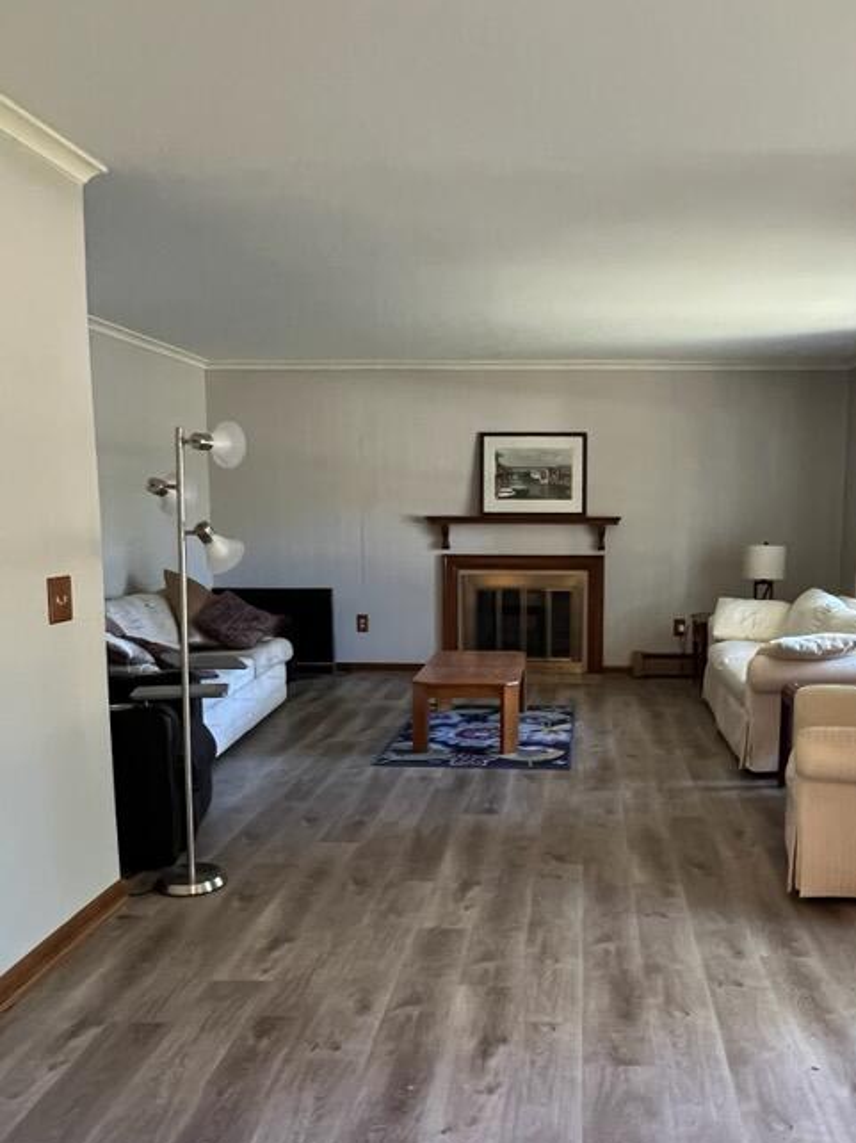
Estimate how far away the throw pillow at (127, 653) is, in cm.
456.6
